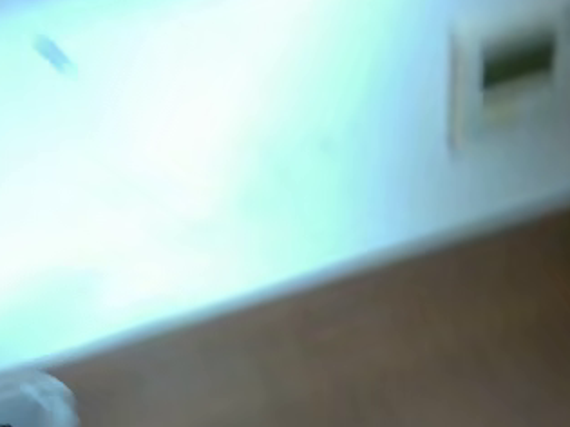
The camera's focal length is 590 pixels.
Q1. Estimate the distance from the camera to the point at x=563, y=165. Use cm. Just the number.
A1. 68.9

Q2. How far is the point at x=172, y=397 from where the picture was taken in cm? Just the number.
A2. 63.0

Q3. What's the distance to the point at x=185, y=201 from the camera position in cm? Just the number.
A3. 59.1

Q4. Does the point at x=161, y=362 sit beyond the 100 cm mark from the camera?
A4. no

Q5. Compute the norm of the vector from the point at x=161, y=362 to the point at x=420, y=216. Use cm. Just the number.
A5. 34.3

